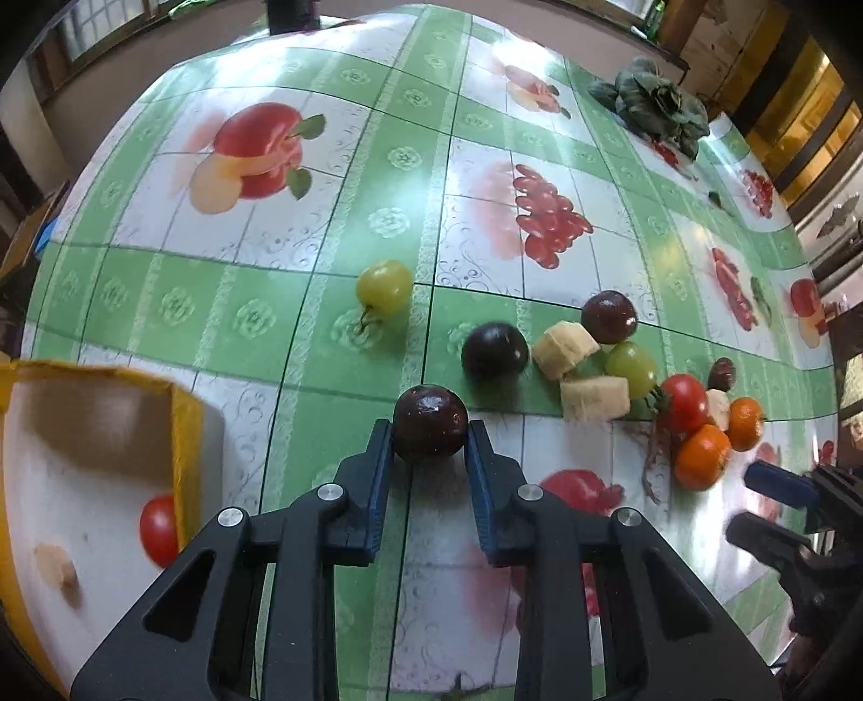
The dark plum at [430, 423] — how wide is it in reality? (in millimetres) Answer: I'd put it at 27 millimetres.
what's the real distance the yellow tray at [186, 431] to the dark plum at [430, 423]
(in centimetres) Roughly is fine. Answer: 9 centimetres
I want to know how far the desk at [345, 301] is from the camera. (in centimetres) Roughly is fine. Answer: The desk at [345, 301] sits about 15 centimetres away.
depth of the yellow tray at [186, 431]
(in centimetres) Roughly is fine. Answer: It's about 9 centimetres away.
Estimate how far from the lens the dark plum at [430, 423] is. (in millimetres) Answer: Somewhere near 110 millimetres.
